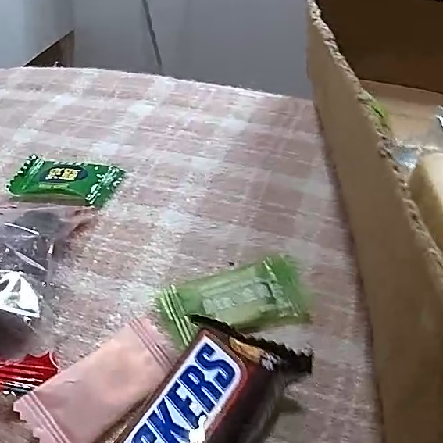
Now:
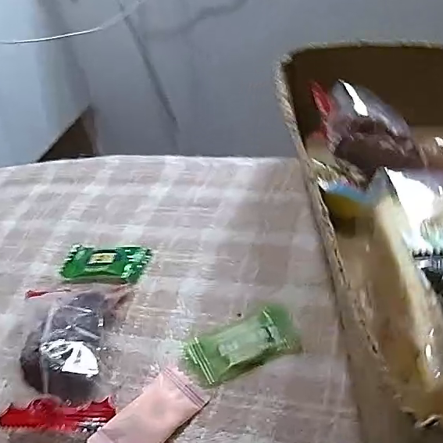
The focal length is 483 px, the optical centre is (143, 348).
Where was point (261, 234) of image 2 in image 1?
[264, 171]
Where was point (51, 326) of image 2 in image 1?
out of view
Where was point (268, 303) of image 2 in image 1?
[270, 254]
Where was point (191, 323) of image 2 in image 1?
[168, 266]
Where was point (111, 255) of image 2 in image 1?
[74, 172]
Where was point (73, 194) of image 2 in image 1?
[39, 102]
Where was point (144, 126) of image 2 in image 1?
[127, 59]
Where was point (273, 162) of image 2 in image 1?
[281, 98]
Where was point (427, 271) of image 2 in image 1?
out of view
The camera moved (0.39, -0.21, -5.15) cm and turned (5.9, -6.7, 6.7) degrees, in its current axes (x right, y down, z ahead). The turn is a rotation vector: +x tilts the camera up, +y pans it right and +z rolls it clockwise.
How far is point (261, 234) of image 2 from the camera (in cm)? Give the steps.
Same point in image 1: (264, 171)
Lens distortion: too large to triangulate
Depth by eye ≈ 24.2 cm
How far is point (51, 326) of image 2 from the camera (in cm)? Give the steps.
Same point in image 1: out of view, so can't triangulate
Depth by eye ≈ 20.3 cm
